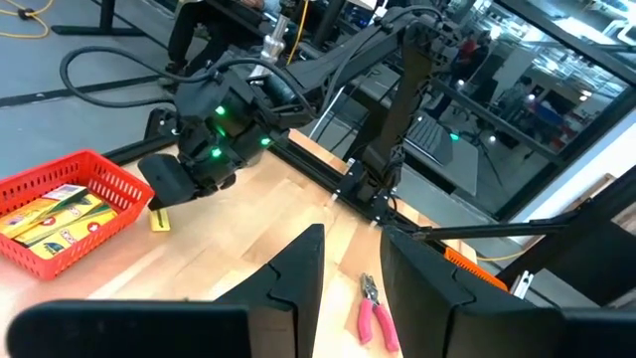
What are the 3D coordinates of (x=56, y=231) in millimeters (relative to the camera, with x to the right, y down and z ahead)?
(-306, 56, 368)

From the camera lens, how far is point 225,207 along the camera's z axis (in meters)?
0.560

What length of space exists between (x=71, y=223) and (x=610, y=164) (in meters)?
3.970

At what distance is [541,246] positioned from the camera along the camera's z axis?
2.143 feet

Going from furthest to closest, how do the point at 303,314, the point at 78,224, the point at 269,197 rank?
the point at 269,197 > the point at 78,224 > the point at 303,314

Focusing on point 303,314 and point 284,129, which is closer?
point 303,314

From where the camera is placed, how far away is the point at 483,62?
3378 millimetres

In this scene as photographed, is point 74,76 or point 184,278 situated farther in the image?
point 74,76

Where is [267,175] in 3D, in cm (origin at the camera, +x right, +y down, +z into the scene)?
(-11.4, -1.5, 69.3)

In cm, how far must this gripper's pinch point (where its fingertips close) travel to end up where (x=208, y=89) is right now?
32.7

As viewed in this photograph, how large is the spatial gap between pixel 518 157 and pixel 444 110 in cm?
93.4

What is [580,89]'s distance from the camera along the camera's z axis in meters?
3.139

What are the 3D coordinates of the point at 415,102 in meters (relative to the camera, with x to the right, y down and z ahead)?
(0.166, -0.139, 0.562)

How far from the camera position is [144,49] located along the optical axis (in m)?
2.845

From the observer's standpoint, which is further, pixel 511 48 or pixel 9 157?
pixel 511 48

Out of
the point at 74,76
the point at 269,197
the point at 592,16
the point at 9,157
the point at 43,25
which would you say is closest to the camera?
the point at 269,197

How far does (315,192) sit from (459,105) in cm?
335.5

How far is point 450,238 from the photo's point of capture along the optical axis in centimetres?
70.6

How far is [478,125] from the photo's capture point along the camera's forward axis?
11.620 feet

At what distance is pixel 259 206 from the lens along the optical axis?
1.989ft

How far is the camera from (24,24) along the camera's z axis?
223.6 centimetres

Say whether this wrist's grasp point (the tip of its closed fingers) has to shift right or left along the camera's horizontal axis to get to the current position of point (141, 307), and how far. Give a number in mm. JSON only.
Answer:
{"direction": "left", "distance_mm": 30}

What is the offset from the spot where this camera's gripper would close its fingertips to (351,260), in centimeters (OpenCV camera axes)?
(4.8, 12.9, 50.5)

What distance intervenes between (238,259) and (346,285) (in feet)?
0.630

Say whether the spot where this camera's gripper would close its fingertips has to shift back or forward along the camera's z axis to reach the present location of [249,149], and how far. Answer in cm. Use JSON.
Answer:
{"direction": "forward", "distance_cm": 30.6}

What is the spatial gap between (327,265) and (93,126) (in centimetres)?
186.9

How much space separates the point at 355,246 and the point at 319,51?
0.808m
